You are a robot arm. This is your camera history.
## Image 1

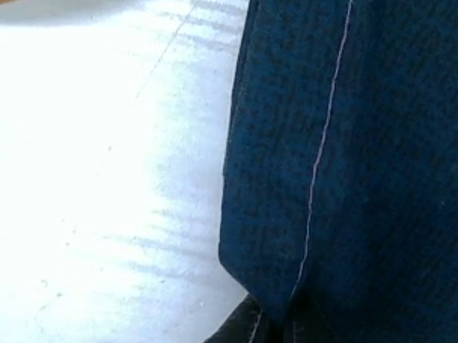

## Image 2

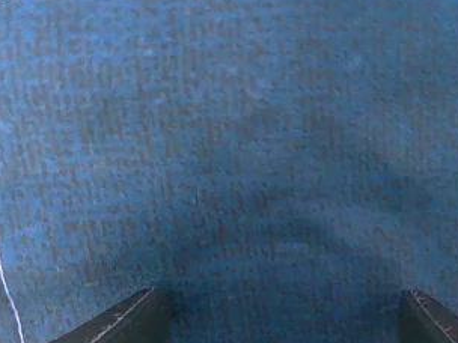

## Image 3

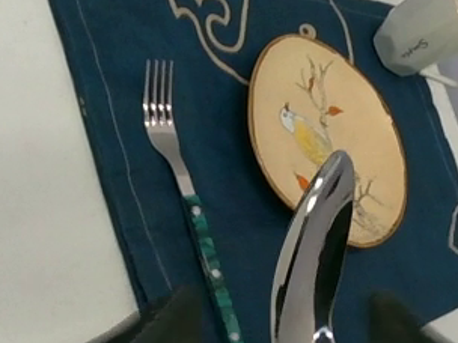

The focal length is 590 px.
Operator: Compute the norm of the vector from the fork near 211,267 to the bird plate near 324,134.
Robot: The real-world distance between the fork near 211,267 and the bird plate near 324,134 is approximately 0.193 m.
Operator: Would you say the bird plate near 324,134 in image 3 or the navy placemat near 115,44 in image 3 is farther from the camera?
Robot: Of the pair the bird plate near 324,134 in image 3 and the navy placemat near 115,44 in image 3, the one farther out is the bird plate.
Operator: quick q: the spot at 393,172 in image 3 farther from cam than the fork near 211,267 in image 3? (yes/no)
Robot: yes
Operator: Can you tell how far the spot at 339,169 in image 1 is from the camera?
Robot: Measured from the camera, the spot at 339,169 in image 1 is 0.131 m away.
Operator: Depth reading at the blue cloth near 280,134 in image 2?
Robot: From the lens, the blue cloth near 280,134 in image 2 is about 0.141 m away.
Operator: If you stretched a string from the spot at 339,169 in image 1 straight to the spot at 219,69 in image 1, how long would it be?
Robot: In the real scene, the spot at 339,169 in image 1 and the spot at 219,69 in image 1 are separated by 0.036 m, point to point.
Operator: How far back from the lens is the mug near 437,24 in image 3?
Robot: Along the camera's viewing axis, the mug near 437,24 in image 3 is 0.595 m out.
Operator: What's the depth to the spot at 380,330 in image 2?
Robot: Along the camera's viewing axis, the spot at 380,330 in image 2 is 0.150 m out.
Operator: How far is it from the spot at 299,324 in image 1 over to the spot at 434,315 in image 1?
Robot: The distance from the spot at 299,324 in image 1 to the spot at 434,315 in image 1 is 0.047 m.
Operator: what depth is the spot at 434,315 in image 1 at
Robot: Relative to the camera, the spot at 434,315 in image 1 sits at a depth of 0.139 m.
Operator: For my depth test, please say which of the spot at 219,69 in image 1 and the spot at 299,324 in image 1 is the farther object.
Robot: Comparing the spot at 299,324 in image 1 and the spot at 219,69 in image 1, the more distant object is the spot at 219,69 in image 1.
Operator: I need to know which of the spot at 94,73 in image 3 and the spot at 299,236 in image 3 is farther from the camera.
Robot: Comparing the spot at 299,236 in image 3 and the spot at 94,73 in image 3, the more distant object is the spot at 94,73 in image 3.
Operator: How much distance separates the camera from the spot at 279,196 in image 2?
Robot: The distance from the camera to the spot at 279,196 in image 2 is 0.143 m.
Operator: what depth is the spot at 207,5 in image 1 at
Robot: The scene depth at the spot at 207,5 in image 1 is 0.137 m.
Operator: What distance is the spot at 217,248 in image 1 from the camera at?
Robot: The spot at 217,248 in image 1 lies at roughly 0.148 m from the camera.
